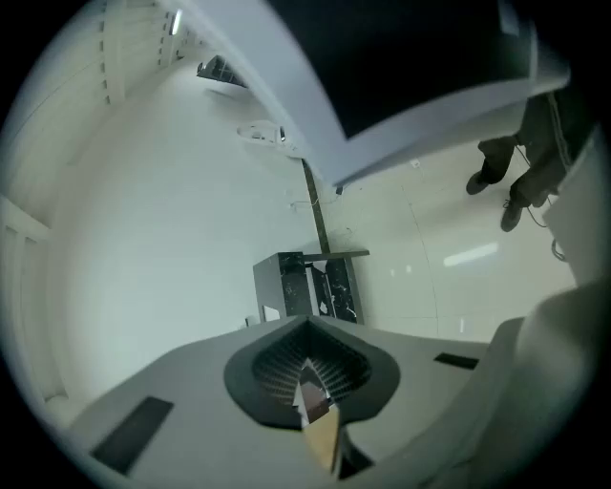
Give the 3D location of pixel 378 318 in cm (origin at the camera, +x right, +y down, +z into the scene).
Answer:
(71.9, 72.4, 125.7)

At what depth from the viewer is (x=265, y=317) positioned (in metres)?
1.098

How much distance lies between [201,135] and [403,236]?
2.688 metres

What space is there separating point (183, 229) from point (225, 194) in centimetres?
56.4

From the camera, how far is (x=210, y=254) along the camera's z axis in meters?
1.127

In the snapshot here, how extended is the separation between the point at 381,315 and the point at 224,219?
1.801m

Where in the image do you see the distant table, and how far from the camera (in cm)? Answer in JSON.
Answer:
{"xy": [305, 287], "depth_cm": 87.8}

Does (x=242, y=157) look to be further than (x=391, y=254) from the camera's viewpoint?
Yes

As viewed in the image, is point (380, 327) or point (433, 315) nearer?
point (433, 315)

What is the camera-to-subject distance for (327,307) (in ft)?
4.201

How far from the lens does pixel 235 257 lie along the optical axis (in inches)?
48.60

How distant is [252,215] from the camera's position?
4.780 ft

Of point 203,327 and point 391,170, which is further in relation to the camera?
point 391,170

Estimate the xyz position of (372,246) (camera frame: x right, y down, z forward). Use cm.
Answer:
(66.2, 1.1, 135.6)

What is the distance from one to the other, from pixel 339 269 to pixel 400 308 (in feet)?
2.188

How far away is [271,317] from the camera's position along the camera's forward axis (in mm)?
998

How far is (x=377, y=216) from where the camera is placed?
1308 mm

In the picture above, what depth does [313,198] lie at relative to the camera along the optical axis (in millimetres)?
1973
